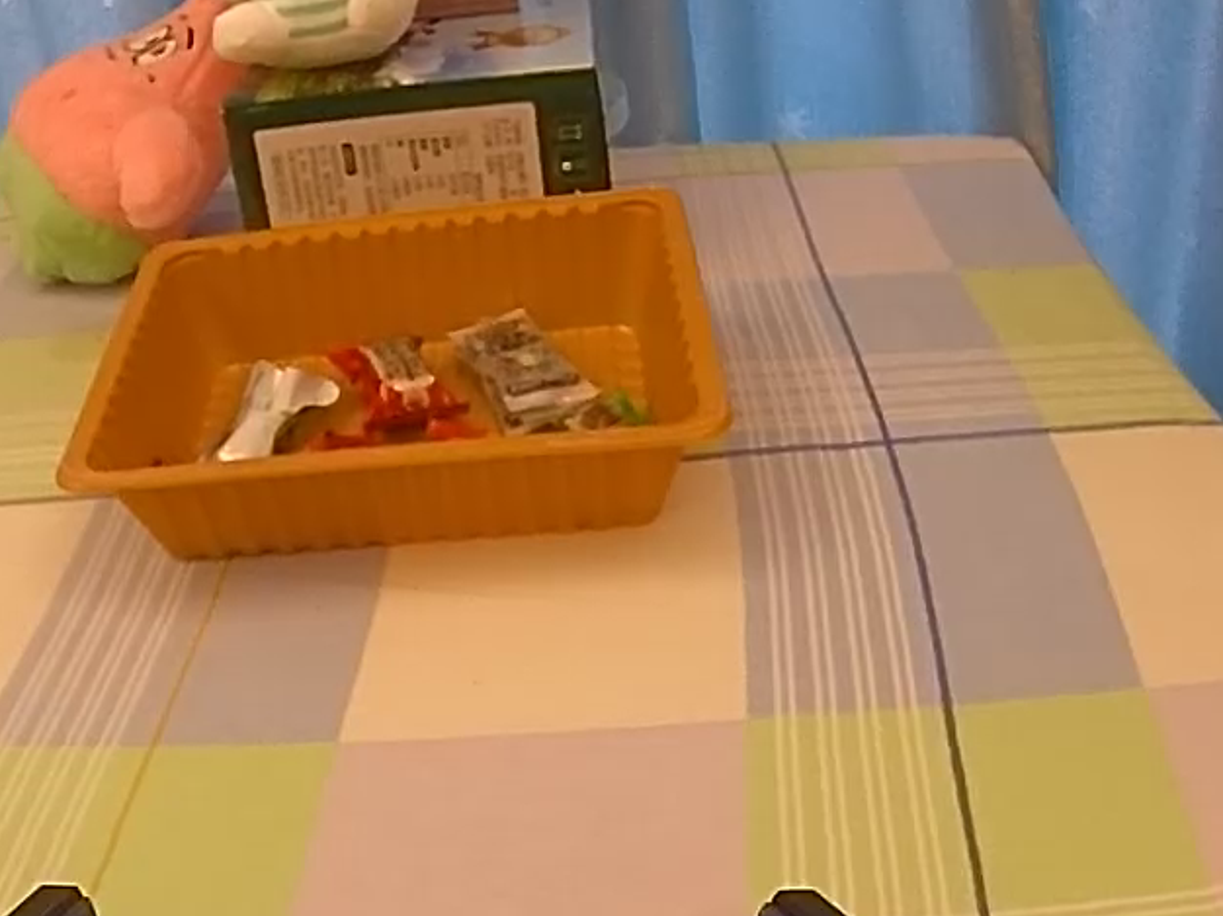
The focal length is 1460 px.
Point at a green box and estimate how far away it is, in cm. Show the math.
Pixel: (479, 110)
Edges: (225, 120), (607, 76)
Apparent span = sqrt((607 - 225)^2 + (120 - 76)^2) = 385 px
True span: about 20.5 cm
Distance from the camera = focal length * true span / apparent span = 1460 * 20.5 / 385 = 77.7 cm
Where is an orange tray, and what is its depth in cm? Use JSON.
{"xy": [598, 268], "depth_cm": 71.6}
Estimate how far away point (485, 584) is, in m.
0.589
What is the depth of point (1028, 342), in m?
0.686
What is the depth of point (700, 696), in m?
0.519
